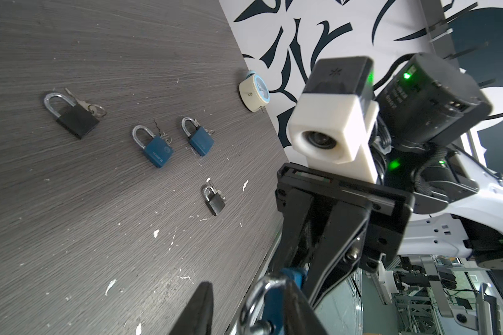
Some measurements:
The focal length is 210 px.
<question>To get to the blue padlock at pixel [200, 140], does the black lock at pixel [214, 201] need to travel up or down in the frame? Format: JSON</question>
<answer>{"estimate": "up"}</answer>
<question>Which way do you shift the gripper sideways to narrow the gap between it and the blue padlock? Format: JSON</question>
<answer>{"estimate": "left"}</answer>
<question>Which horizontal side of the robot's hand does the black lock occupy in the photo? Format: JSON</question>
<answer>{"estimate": "left"}</answer>
